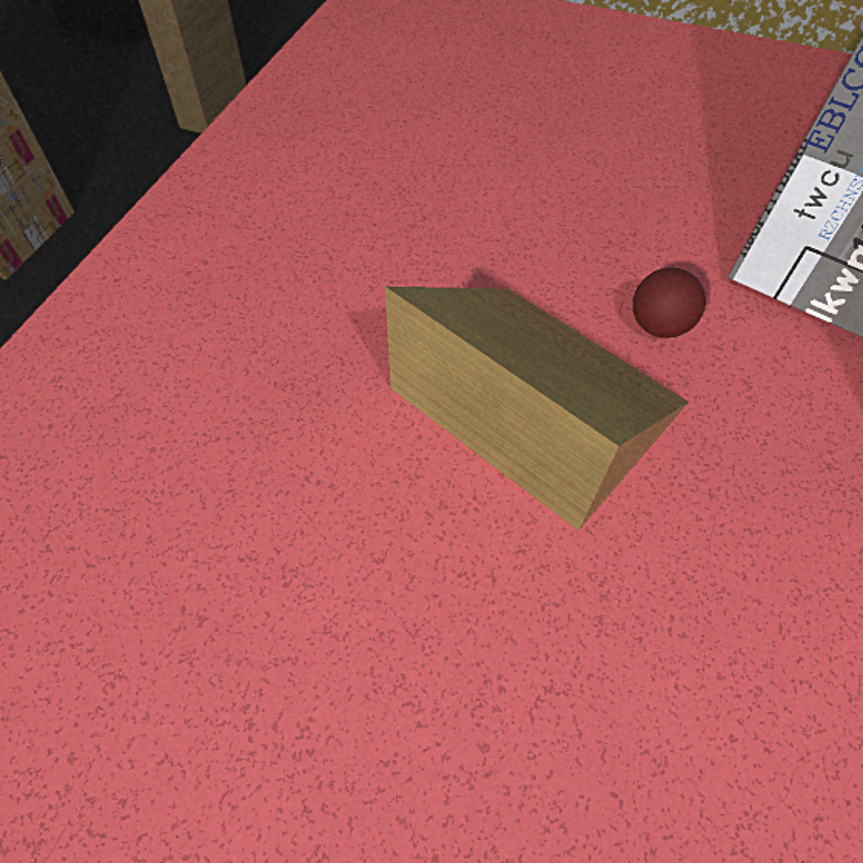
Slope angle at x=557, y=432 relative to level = 90 degrees
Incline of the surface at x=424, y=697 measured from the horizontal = 0 degrees
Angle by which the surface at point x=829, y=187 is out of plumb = 26 degrees
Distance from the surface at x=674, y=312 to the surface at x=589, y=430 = 10 cm
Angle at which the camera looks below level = 57 degrees
